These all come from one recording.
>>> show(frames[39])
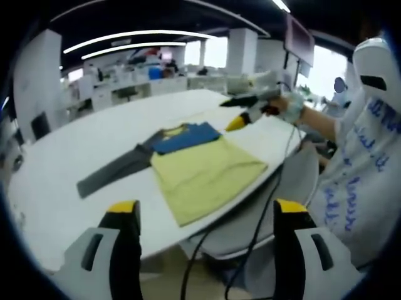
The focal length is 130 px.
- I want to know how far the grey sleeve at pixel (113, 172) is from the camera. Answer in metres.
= 0.380
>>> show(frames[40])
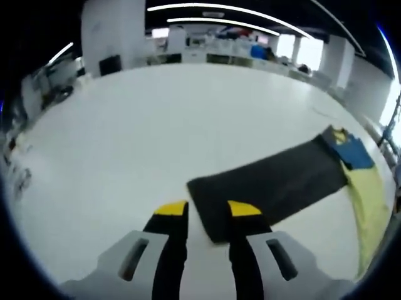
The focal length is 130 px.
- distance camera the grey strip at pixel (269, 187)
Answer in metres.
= 0.156
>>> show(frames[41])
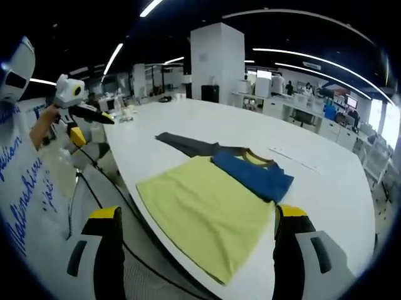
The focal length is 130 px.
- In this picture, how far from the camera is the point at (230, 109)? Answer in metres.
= 1.175
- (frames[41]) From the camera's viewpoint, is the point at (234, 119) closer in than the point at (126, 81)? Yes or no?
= Yes.
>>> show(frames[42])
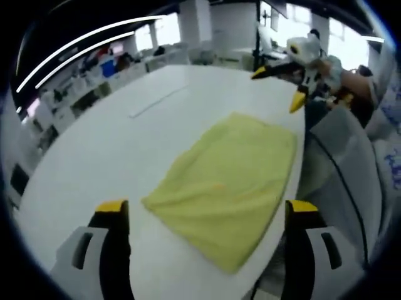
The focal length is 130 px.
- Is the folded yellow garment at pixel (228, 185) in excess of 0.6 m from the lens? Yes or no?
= No.
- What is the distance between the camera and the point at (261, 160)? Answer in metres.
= 0.277
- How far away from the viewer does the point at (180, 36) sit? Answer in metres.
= 3.297
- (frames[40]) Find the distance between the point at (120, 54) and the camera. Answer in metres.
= 1.441
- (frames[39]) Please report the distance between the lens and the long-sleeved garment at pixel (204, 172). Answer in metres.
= 0.423
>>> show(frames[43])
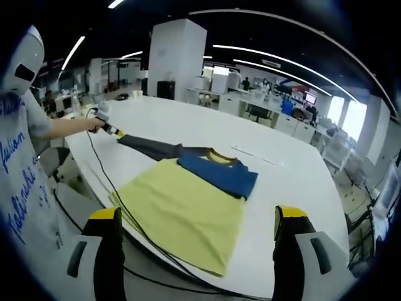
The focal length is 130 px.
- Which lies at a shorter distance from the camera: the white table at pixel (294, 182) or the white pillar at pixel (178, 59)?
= white table
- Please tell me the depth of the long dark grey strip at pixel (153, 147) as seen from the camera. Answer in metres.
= 0.571
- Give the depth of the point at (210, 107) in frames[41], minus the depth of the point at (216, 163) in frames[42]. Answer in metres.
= 0.960
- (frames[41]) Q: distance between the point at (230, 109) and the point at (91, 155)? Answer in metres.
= 1.459
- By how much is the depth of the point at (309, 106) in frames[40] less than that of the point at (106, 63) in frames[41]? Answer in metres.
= 3.549
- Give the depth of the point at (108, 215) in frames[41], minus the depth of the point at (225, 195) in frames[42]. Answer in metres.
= -0.158
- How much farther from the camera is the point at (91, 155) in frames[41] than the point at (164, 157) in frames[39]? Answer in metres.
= 0.570
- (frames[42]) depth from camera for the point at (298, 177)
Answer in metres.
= 0.243
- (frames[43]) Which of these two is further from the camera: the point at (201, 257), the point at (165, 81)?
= point at (165, 81)
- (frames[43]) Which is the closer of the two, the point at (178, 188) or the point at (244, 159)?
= point at (178, 188)
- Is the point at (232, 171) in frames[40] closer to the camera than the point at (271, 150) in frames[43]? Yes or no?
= Yes.
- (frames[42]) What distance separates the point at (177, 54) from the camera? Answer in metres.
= 2.199
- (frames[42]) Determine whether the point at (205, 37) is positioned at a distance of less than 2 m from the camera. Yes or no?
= No.
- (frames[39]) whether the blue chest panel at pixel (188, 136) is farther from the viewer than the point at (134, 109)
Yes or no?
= No.
